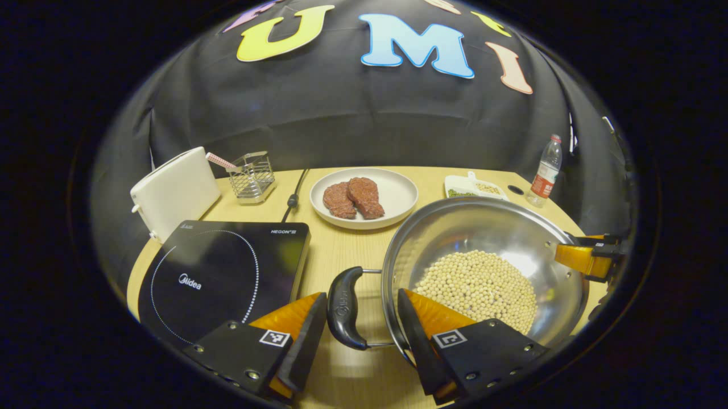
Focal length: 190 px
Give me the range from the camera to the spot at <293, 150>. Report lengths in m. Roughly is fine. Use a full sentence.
From the lens, the spot at <293, 150> is about 0.53m away.
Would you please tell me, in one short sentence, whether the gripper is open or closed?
The gripper is open.
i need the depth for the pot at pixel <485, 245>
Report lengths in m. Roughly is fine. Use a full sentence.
From the viewpoint of this photo, the pot at pixel <485, 245> is 0.23m away.
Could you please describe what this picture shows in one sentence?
A fisheye view shows a wooden table with a metal pan of small pale round pieces, a black cooktop, a plate of reddish-brown food-like items and a few other objects, with gripper jaws in the foreground.
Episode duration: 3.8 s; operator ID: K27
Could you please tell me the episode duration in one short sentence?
The episode duration is 3.8 seconds.
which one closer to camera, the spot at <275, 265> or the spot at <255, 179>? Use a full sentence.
Weighing the spot at <275, 265> against the spot at <255, 179> for camera distance, the nearer is the spot at <275, 265>.
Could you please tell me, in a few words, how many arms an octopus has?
Eight arms
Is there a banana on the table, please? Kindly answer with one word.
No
